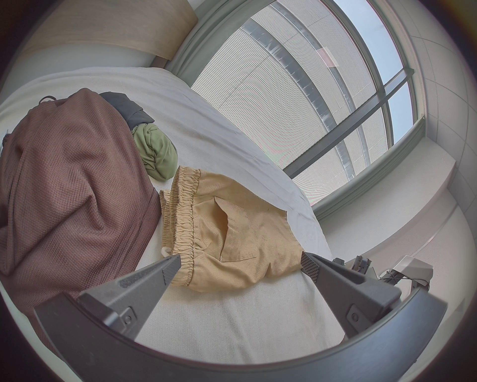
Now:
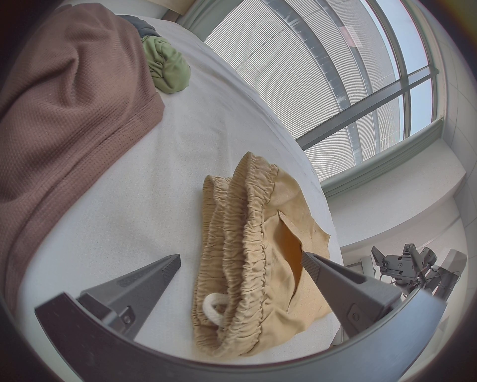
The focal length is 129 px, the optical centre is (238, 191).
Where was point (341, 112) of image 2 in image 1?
[329, 133]
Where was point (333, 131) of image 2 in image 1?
[321, 152]
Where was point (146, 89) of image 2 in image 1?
[146, 189]
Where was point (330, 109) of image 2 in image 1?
[317, 130]
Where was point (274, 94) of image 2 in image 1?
[262, 126]
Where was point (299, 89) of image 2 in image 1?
[285, 118]
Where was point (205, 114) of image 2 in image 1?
hidden
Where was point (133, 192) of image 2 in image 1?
hidden
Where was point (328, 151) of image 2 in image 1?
[319, 171]
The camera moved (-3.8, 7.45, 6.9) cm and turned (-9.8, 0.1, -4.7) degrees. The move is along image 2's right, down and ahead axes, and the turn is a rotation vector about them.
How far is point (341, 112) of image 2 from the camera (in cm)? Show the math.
Match in image 1: (329, 133)
Lens distortion: too large to triangulate
Depth by eye ≈ 100.9 cm
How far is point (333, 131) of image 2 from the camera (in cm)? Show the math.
Match in image 1: (321, 152)
Lens distortion: too large to triangulate
Depth by eye ≈ 108.6 cm
